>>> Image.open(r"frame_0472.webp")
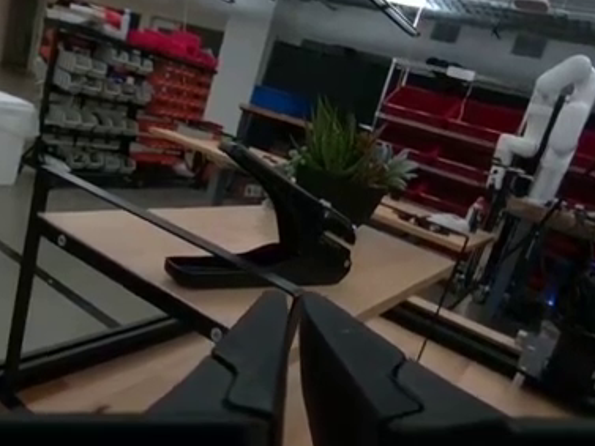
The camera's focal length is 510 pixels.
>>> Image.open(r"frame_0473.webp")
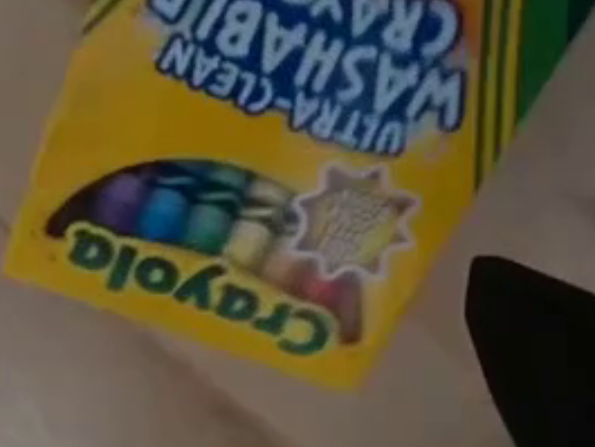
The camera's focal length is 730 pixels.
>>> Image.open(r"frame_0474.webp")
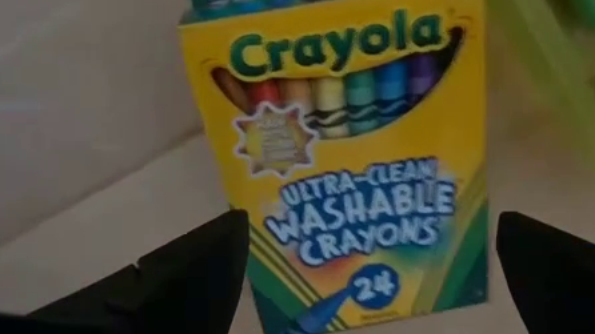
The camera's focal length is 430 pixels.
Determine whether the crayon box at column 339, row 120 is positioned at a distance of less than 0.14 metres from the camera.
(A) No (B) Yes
B
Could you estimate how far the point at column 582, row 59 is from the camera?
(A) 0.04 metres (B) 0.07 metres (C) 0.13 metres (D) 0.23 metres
C
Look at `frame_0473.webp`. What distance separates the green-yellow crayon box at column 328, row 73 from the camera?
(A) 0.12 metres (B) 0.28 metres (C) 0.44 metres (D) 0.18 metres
A
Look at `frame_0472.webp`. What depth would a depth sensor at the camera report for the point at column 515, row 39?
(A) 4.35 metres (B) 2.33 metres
A
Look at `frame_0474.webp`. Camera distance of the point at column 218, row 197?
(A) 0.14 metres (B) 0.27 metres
A
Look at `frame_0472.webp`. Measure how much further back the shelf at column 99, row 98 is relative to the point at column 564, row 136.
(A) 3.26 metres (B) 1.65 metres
B
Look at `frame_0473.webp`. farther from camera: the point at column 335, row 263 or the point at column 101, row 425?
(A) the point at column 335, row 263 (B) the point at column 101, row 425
B
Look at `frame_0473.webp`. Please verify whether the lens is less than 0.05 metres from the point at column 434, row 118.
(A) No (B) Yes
A
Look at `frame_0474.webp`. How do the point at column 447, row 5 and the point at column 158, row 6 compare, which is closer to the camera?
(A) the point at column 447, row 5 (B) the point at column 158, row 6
A
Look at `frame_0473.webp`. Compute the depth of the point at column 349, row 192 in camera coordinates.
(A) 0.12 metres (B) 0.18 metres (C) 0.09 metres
A
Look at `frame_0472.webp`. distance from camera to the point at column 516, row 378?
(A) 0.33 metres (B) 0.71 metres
B
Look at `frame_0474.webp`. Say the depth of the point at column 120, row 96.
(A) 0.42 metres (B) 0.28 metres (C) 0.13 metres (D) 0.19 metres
C
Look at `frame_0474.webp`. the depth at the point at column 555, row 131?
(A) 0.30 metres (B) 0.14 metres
B
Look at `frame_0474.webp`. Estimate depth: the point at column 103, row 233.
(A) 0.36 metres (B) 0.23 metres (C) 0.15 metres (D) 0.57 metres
C
